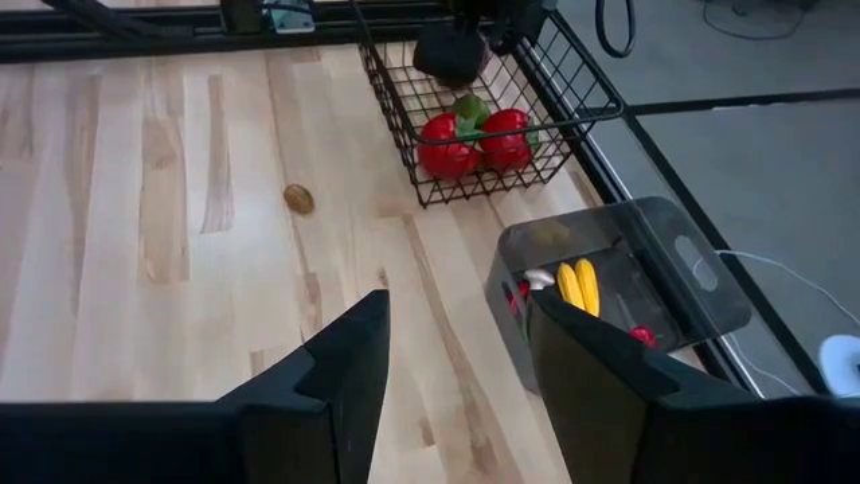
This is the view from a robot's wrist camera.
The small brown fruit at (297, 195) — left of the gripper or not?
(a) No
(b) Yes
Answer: (b)
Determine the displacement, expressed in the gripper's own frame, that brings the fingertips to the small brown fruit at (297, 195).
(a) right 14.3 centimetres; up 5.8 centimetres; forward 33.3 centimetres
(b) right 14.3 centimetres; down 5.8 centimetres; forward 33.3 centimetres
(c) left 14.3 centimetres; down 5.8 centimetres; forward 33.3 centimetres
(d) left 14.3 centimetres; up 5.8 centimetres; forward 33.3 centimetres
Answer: (c)
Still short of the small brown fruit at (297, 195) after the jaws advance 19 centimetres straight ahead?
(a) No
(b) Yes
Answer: (b)
